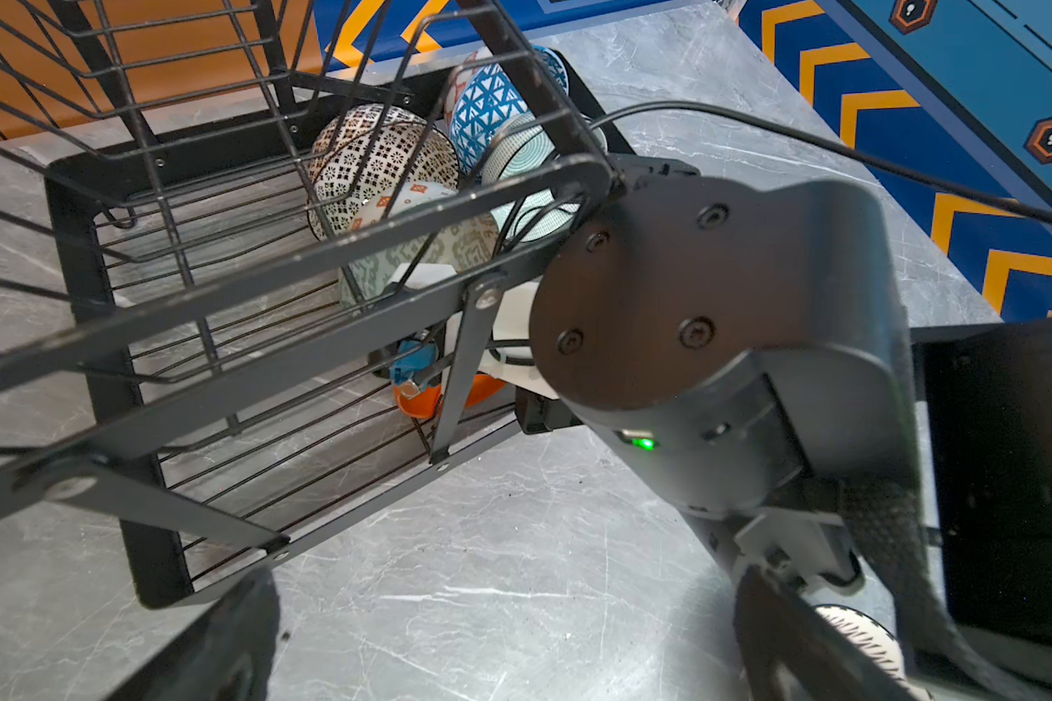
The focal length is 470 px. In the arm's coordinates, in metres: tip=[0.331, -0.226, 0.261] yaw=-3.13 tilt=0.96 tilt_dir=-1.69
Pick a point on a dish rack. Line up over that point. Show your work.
Dish rack: pixel (86, 253)
Spot straight below the gripper: (437, 593)
Offset right in the picture ≈ -0.250 m
Offset up in the picture ≈ 0.193 m
Picture right, in the arm's axes = (cos(yaw), sin(yaw)) = (cos(-3.13), sin(-3.13)) = (-1.000, -0.012)
Picture up, in the arm's axes = (-sin(yaw), cos(yaw)) = (0.012, -1.000)
Move = offset right * picture right + offset up * picture up = -0.250 * (-1.000, -0.012) + 0.193 * (0.012, -1.000) = (0.252, -0.190) m
Goal = tip + move = (0.331, -0.226) + (0.252, -0.190) = (0.583, -0.416) m
Distance to move = sqrt(0.252^2 + (-0.190)^2) = 0.316 m
Lined up to begin with (within 0.02 m)? 0.316 >= 0.02, so no
